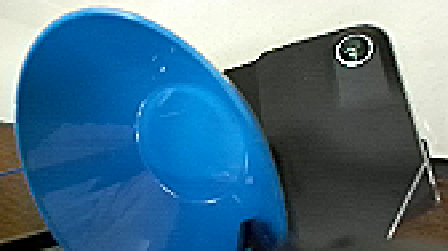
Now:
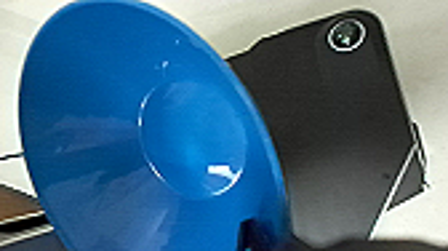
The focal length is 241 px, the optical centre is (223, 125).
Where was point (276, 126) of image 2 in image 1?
[282, 139]
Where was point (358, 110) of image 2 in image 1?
[367, 125]
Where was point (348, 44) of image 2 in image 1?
[355, 57]
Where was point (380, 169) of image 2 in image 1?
[389, 185]
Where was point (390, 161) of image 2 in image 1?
[400, 177]
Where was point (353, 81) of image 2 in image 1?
[361, 95]
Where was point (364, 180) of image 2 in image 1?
[373, 196]
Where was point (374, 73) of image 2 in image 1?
[383, 88]
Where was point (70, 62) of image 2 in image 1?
[84, 83]
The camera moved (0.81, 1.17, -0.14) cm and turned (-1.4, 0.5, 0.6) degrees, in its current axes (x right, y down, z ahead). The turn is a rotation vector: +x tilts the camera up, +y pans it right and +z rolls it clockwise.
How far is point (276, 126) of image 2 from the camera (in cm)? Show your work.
Match in image 1: (282, 139)
Lens distortion: small
Corrected for the turn = (282, 139) rotated by (1.4, -0.5, -0.6) degrees = (280, 132)
Shift in y = 132 - 126 = 6 px, too small to triangulate
Depth by eye ~ 42.9 cm
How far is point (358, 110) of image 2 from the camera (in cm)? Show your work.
Match in image 1: (367, 125)
Lens distortion: small
Corrected for the turn = (367, 125) rotated by (1.4, -0.5, -0.6) degrees = (364, 118)
Shift in y = 118 - 110 = 8 px, too small to triangulate
Depth by eye ~ 37.7 cm
